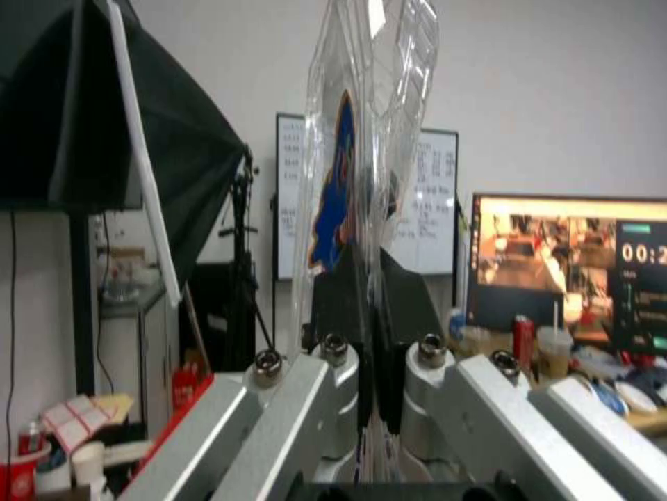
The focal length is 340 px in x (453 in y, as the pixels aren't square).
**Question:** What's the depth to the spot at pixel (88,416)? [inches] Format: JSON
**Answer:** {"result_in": 40.4}

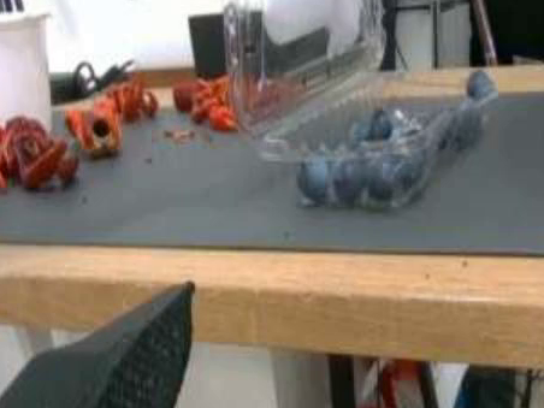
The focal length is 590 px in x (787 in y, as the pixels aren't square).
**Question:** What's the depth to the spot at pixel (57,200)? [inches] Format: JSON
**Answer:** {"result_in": 16.5}

